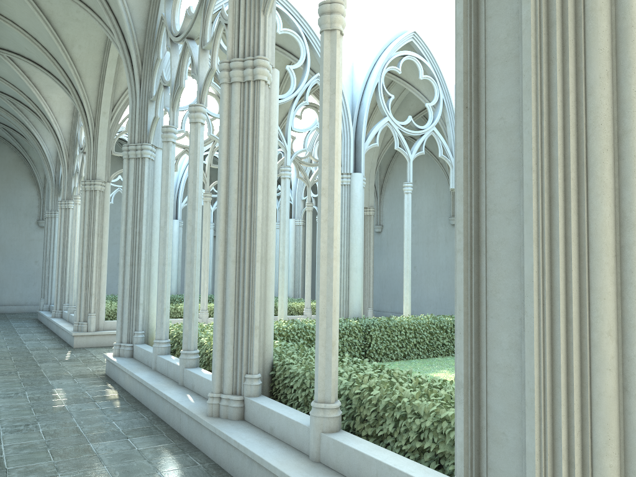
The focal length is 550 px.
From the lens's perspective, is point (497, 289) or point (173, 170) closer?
point (497, 289)

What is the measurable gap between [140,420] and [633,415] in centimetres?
581

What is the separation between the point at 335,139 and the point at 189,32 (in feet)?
15.0

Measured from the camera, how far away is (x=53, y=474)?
490 cm

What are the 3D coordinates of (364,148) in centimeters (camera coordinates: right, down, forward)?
(106, -204, 1246)

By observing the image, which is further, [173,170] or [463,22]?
[173,170]

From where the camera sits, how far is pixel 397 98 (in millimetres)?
17035

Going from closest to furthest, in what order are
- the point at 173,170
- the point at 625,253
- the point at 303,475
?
the point at 625,253, the point at 303,475, the point at 173,170

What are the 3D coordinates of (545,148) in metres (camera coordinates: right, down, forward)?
(1.01, -0.40, 2.45)

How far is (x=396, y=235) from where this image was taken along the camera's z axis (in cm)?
2333

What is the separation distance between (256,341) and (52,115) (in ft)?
47.5

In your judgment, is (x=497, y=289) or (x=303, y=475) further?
(x=303, y=475)

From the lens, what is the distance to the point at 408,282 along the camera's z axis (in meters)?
13.0

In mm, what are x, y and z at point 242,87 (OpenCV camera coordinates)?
(-795, -1592, 5799)

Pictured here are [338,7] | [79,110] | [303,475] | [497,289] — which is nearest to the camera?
[497,289]

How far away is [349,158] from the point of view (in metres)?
12.1

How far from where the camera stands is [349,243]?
12042mm

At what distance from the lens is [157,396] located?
7.02 metres

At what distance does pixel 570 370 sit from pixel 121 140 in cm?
2435

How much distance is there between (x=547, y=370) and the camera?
2.38 m

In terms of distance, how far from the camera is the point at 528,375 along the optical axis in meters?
2.41

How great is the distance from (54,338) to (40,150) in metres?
8.79

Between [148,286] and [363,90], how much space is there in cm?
660
